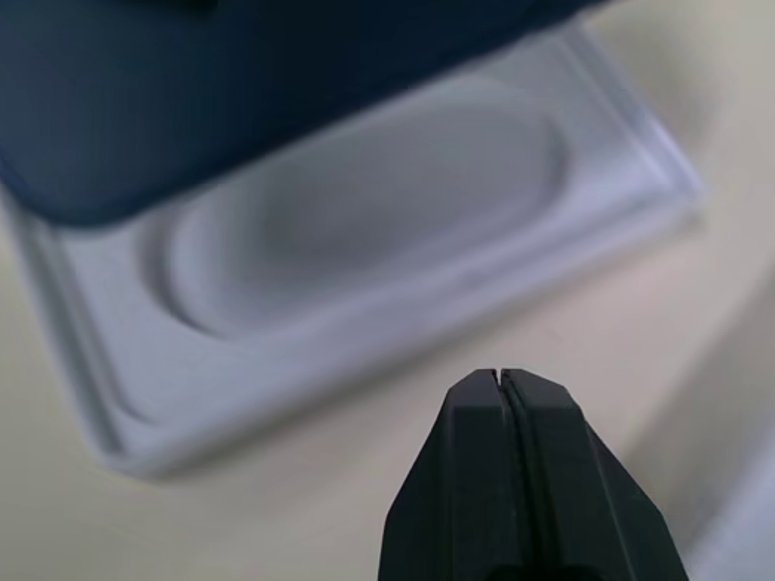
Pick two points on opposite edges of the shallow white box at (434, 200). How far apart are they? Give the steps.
Real span ≈ 20.3 cm
Edges: (53, 345), (652, 118)
Span in pixels = √((652 - 53)² + (345 - 118)²) = 641 px
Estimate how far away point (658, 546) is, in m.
0.063
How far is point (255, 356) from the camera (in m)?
0.161
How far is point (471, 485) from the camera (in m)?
0.065
